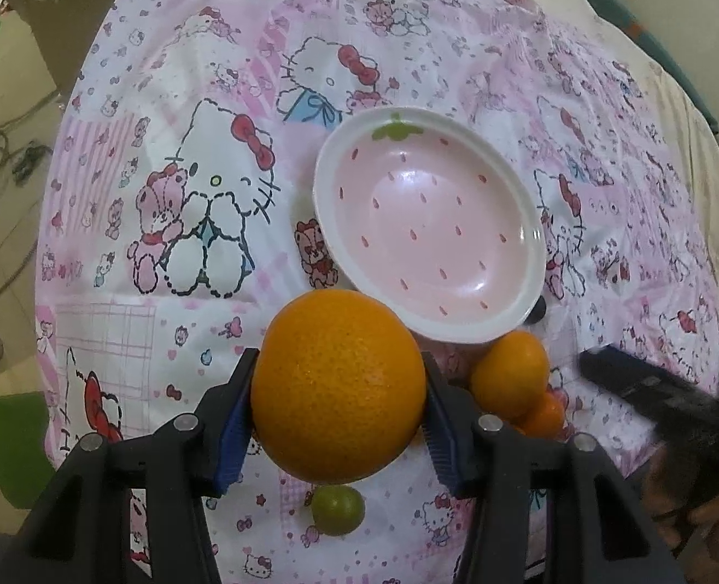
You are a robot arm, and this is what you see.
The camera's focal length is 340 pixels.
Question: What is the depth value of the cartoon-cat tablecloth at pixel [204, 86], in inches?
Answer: 7.6 inches

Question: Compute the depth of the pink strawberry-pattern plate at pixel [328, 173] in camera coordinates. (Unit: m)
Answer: 0.218 metres

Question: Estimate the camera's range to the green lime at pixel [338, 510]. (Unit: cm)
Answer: 15.2 centimetres

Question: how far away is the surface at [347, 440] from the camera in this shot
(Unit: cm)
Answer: 7.7 centimetres

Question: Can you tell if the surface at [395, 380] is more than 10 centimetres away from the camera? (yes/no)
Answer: no

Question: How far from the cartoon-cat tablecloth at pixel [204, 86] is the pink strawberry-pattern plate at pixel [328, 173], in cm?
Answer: 11.7 centimetres

